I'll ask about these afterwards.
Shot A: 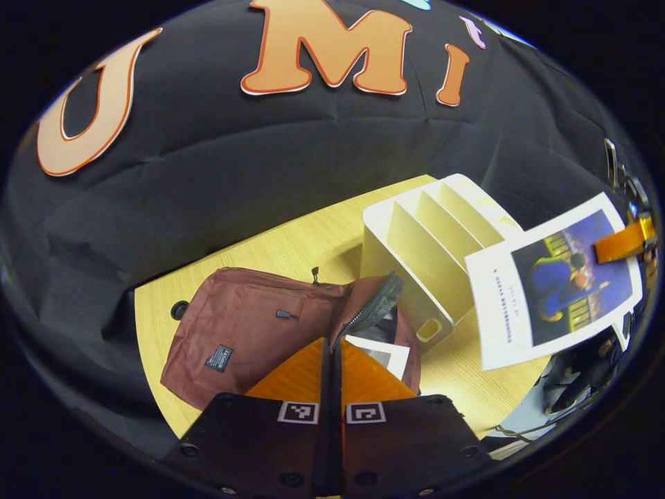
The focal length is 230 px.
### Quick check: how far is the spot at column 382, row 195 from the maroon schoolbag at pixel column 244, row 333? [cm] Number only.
62.8

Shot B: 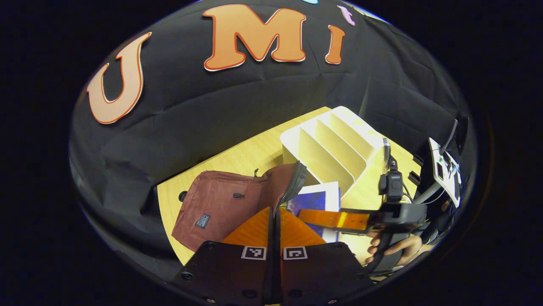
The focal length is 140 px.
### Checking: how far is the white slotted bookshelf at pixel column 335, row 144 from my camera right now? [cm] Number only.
43.2

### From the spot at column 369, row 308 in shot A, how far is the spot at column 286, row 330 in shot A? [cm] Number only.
23.4

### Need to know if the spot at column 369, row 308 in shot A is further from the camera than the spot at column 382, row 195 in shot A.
no

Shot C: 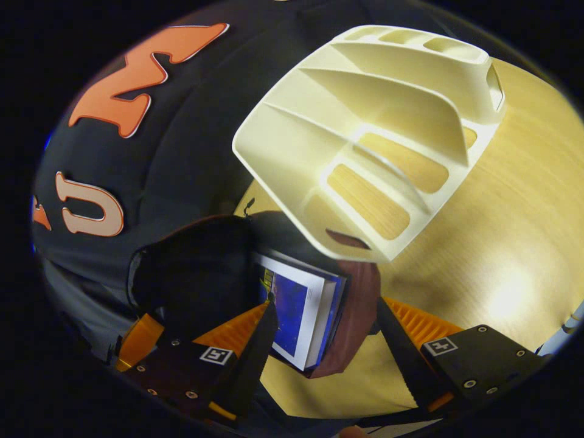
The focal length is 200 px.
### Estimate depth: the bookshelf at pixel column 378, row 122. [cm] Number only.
26.0

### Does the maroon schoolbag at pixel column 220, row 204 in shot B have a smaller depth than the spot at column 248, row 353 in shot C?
no

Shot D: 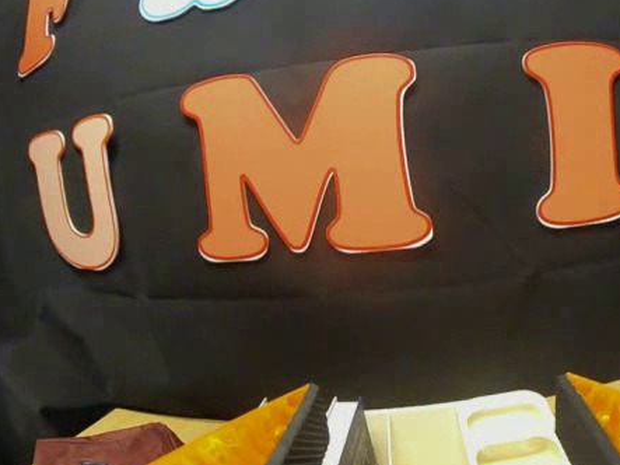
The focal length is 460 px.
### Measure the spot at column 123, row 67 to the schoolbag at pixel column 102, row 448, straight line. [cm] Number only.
72.2

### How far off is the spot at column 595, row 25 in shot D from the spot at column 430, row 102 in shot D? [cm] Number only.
33.3

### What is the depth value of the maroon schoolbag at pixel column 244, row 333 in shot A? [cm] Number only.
32.7

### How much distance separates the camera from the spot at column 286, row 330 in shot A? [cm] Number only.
34.4

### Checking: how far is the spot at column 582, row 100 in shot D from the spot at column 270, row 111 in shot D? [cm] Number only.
49.4

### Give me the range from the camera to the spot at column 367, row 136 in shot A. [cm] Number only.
49.2

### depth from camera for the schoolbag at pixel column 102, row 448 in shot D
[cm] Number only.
60.4

